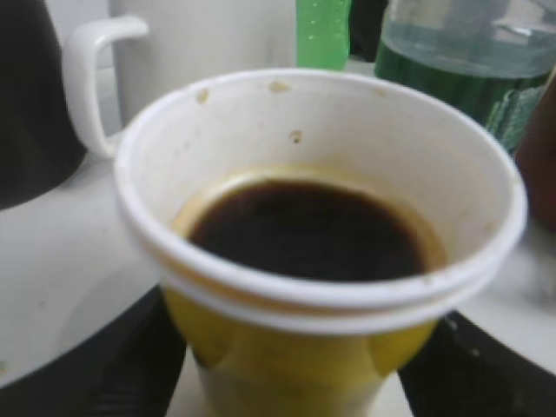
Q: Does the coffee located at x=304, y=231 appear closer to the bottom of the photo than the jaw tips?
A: Nope
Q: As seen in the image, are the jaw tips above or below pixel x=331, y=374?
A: Above
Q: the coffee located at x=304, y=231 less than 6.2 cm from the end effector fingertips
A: Yep
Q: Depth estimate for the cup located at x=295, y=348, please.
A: 6.4 cm
